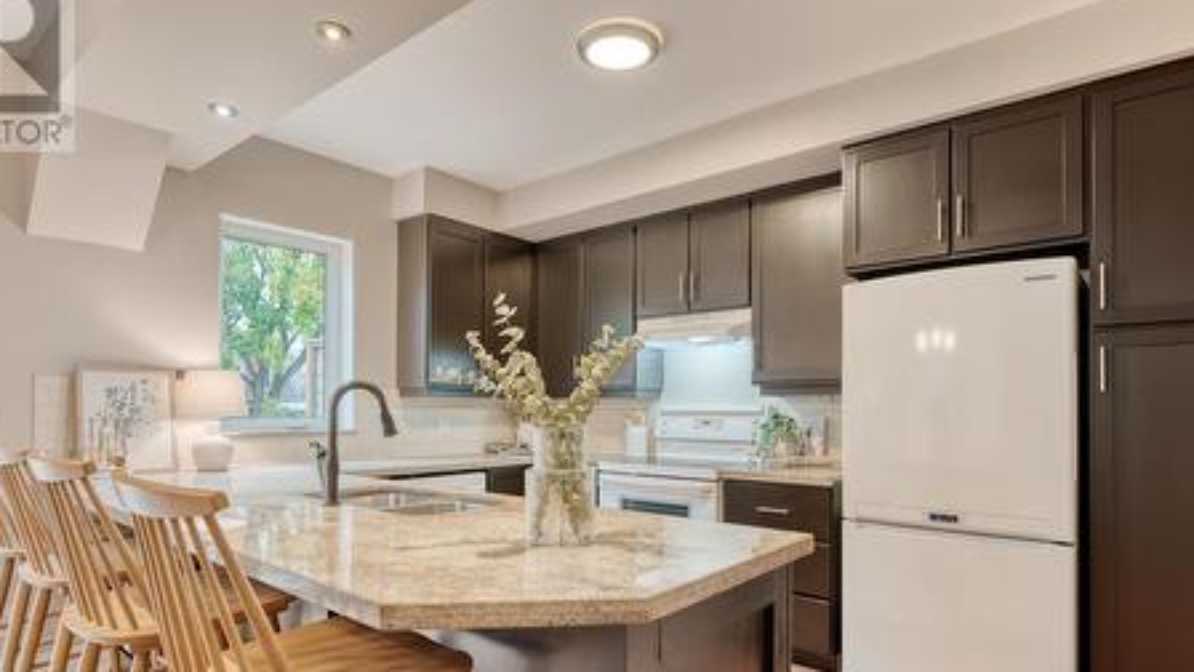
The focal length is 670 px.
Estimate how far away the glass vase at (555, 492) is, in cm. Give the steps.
Opposite edges: (558, 427), (560, 546)
True size ≈ 25.7 cm
Size in the image = √((560 - 558)² + (546 - 427)²) = 119 px
Distance from the camera = focal length × true size / size in the image = 670 × 25.7 / 119 = 144.7 cm
